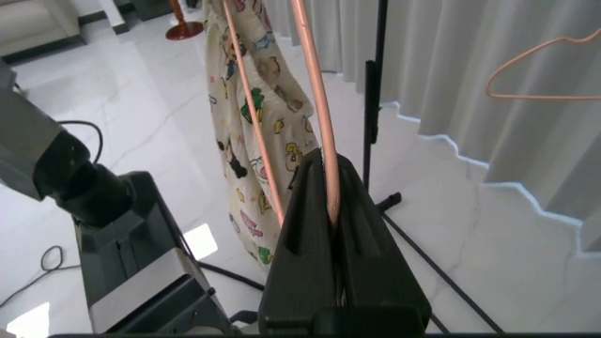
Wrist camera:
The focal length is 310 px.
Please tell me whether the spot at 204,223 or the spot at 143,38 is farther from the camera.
spot at 143,38
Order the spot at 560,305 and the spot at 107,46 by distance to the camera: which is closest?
spot at 560,305
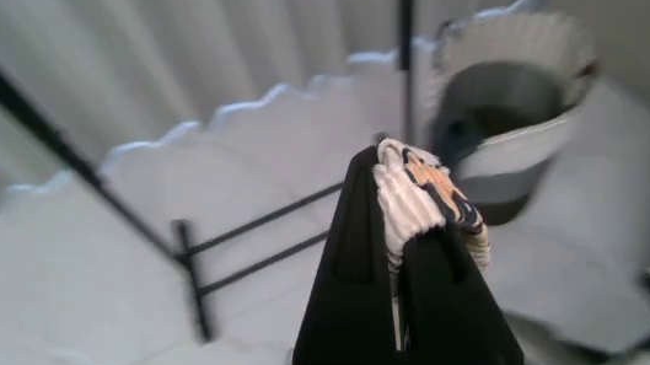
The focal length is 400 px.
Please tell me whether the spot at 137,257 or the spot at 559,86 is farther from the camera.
spot at 137,257
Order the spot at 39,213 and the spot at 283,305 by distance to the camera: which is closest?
spot at 283,305
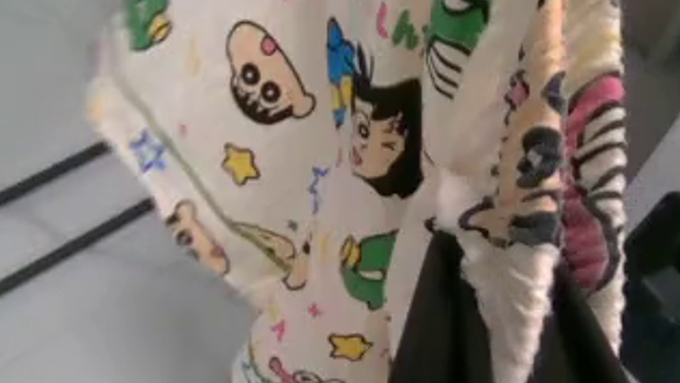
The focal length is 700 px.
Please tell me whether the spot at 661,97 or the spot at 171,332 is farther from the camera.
spot at 661,97
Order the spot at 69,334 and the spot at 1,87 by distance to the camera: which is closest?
spot at 69,334
